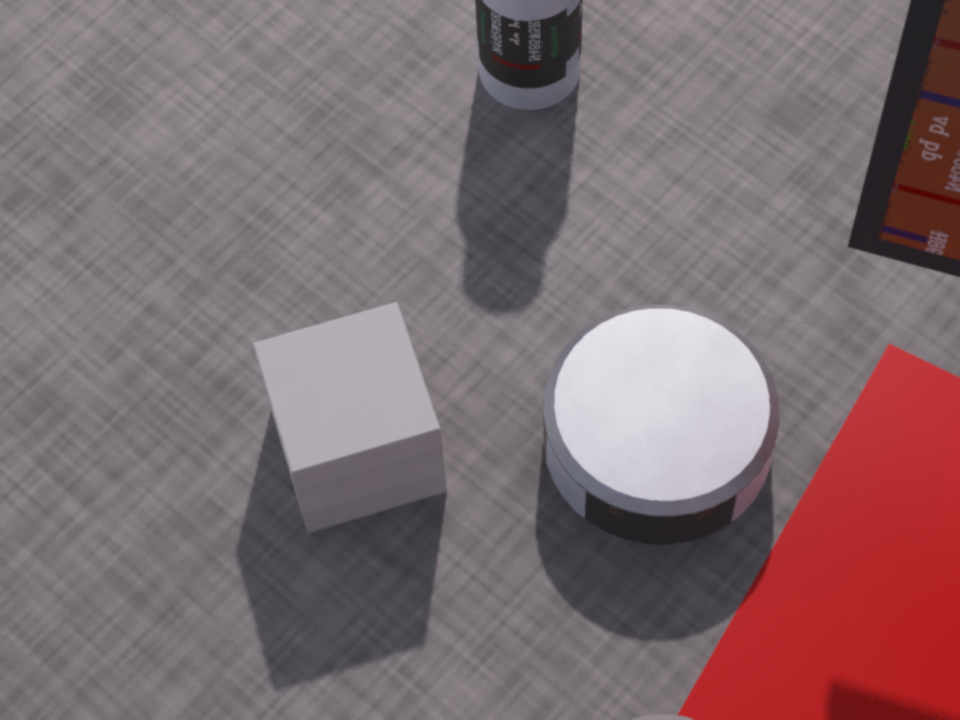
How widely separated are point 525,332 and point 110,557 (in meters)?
0.18

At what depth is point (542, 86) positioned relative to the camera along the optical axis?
0.81m

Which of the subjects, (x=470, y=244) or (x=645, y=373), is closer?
(x=645, y=373)

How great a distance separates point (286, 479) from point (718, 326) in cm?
17.0

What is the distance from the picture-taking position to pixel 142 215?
0.80 m

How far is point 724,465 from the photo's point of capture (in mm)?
705

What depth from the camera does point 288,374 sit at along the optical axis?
0.71 meters

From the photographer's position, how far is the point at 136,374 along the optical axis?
769 mm

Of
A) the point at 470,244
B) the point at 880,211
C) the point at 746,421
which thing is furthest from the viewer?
the point at 470,244

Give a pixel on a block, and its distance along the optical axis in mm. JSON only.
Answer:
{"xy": [353, 416], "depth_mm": 697}

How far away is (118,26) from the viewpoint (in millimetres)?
847

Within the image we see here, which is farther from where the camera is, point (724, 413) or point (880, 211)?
point (724, 413)

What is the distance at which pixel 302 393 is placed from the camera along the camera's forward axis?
0.70 m

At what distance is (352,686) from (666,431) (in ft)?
0.47

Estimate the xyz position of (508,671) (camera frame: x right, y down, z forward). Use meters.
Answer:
(0.010, 0.110, 0.709)

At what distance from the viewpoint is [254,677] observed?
2.331 ft

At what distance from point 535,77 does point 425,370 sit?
0.13 meters

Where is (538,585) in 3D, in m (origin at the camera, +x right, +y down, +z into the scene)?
(0.021, 0.082, 0.723)
